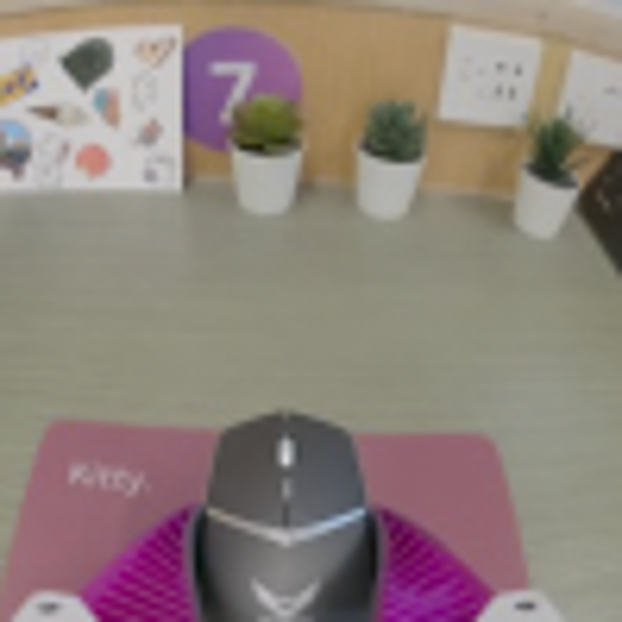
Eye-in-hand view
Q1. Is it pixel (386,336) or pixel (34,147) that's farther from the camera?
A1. Pixel (34,147).

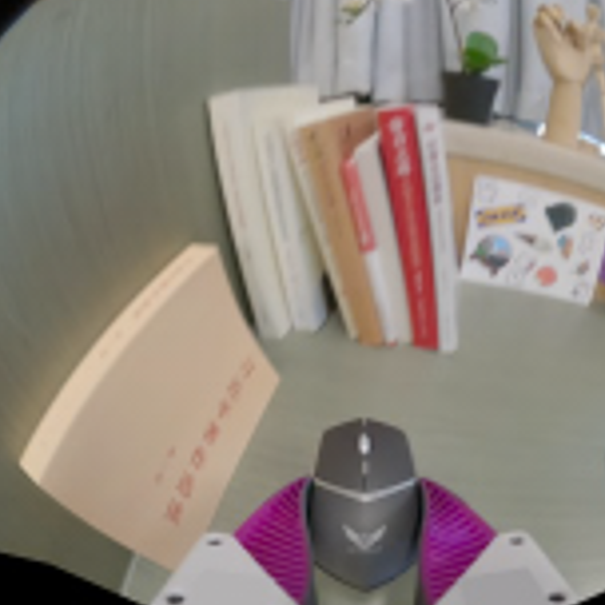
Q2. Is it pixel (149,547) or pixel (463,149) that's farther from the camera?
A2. Pixel (463,149).

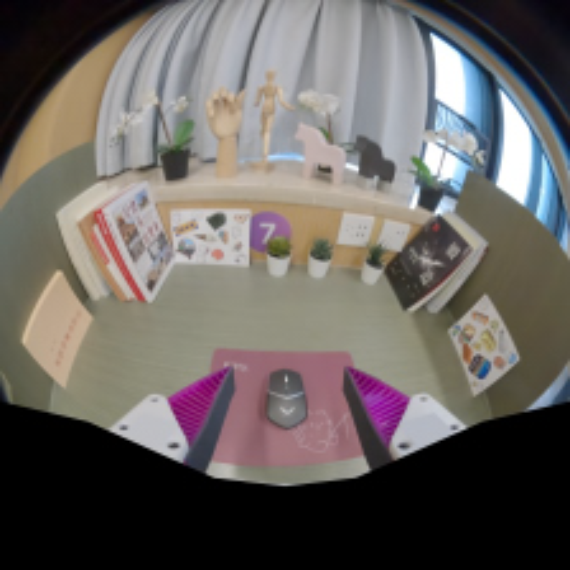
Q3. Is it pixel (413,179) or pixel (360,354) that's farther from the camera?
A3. Pixel (413,179).

